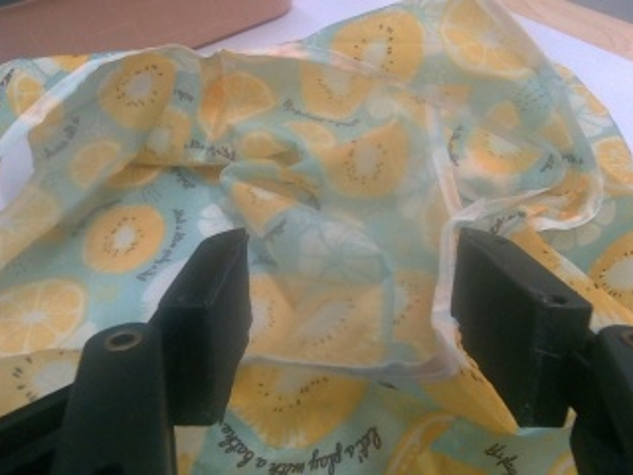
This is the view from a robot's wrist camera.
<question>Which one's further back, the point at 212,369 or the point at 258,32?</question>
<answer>The point at 258,32</answer>
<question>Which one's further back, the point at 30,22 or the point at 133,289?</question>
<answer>The point at 30,22</answer>
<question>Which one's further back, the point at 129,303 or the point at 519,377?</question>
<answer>The point at 129,303</answer>
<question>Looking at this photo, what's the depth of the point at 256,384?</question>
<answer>0.169 m</answer>
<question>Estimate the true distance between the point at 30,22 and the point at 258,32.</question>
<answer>0.172 m</answer>
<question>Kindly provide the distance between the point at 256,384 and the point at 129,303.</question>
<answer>0.081 m</answer>
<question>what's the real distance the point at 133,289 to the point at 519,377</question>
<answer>0.185 m</answer>
